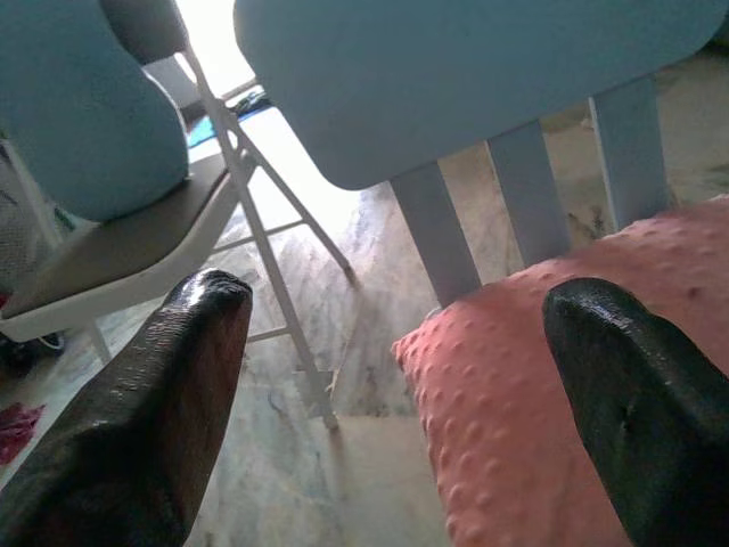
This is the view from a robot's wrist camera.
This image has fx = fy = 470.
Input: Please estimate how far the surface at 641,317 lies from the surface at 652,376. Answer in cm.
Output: Around 1.3 cm, point to point.
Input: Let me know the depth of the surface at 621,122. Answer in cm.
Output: Around 36.4 cm.
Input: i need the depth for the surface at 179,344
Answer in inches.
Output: About 2.7 in.
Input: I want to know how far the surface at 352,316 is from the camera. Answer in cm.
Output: 92.4 cm, roughly.
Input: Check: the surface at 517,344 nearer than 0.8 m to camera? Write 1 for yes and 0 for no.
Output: 1
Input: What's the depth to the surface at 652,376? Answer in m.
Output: 0.065 m, roughly.
